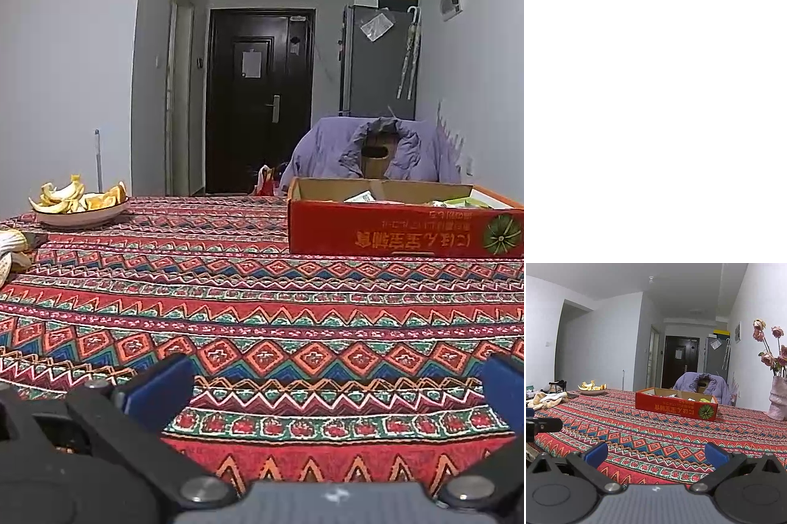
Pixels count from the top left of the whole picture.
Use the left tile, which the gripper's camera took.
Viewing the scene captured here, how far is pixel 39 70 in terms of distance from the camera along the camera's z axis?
274.8cm

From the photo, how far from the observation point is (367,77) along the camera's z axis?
3053mm

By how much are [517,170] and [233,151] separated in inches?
150.30

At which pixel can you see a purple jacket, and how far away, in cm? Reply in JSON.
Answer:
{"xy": [321, 152], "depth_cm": 152.2}

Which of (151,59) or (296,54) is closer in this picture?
(151,59)

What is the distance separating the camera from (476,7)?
1.82 meters

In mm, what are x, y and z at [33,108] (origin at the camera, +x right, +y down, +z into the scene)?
(-1676, -1045, 2838)

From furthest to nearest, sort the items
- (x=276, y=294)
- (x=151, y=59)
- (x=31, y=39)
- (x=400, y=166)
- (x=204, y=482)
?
(x=151, y=59)
(x=31, y=39)
(x=400, y=166)
(x=276, y=294)
(x=204, y=482)

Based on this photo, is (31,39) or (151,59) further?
(151,59)

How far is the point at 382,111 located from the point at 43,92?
2.47 metres

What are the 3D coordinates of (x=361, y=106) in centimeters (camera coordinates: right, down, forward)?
(70.2, -113.5, 312.6)

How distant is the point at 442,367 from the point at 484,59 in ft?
6.65

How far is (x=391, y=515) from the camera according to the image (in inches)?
2.10

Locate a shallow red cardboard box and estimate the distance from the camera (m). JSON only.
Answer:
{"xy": [407, 226], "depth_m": 0.552}

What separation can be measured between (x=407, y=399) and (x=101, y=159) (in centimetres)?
301.1

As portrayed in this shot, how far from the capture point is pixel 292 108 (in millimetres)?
4830

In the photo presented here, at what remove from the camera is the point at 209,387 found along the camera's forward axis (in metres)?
0.30

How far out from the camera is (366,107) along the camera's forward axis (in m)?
3.13

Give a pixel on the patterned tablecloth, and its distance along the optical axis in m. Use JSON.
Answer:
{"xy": [343, 314], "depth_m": 0.406}

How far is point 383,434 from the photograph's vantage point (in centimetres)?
24.2
